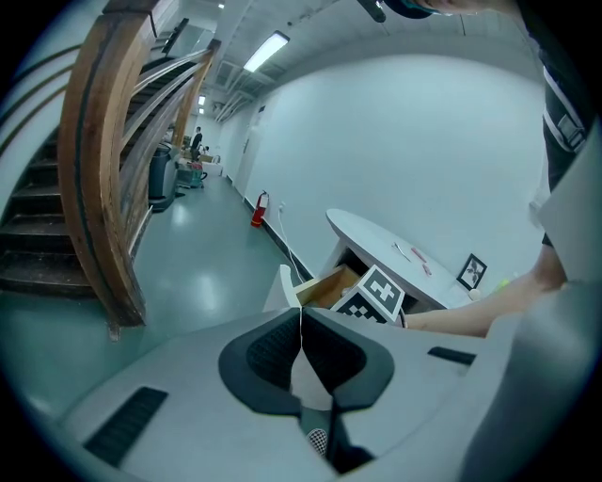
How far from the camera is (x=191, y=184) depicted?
7.020 feet

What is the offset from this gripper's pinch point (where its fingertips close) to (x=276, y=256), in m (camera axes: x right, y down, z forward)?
(-0.267, 0.144, 1.382)

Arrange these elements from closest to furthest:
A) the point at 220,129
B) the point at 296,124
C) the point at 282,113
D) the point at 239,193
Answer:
the point at 296,124
the point at 282,113
the point at 239,193
the point at 220,129

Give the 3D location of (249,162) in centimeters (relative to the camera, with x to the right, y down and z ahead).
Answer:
(-97.6, -146.0, 247.7)

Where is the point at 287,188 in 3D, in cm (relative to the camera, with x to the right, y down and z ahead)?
(-14.7, -55.8, 155.8)

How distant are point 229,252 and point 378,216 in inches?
50.01

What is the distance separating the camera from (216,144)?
4.609 m

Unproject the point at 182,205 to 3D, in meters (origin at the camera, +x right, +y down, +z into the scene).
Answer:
(-1.598, -0.440, 1.594)

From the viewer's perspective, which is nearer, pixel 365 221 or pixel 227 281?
pixel 365 221

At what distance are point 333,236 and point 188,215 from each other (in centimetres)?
169.7

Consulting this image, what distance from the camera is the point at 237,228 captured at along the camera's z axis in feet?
5.516

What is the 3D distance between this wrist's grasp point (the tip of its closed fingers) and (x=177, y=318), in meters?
0.941

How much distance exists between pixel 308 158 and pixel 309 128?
0.370 metres

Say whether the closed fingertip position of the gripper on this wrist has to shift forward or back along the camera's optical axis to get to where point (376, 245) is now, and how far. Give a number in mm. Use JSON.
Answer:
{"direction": "forward", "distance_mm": 233}

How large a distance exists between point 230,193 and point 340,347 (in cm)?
325.0

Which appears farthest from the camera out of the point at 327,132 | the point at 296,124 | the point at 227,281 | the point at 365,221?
the point at 296,124

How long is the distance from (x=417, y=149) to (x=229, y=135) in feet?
18.300

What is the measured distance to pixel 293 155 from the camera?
149.2 cm

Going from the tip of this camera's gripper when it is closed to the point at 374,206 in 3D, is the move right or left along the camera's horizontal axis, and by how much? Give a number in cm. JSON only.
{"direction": "right", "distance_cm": 47.4}

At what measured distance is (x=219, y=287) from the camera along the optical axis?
35.78 inches

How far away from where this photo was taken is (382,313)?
14.2cm

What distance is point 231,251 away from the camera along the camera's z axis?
128.2 centimetres

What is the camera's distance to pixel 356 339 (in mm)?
61

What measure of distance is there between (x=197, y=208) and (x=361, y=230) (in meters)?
2.093

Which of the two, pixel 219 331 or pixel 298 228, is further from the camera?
pixel 298 228

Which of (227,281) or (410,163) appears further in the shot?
(227,281)

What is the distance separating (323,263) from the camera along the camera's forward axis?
1167mm
